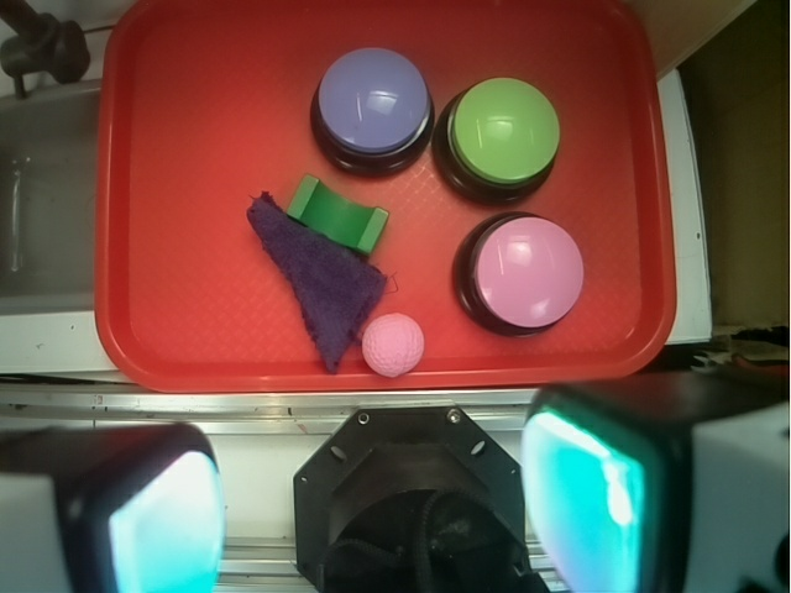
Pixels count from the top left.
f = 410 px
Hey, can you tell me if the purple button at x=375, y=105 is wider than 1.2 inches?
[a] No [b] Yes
b
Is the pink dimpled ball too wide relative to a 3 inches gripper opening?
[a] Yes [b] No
b
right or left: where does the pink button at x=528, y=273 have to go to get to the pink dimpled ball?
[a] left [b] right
a
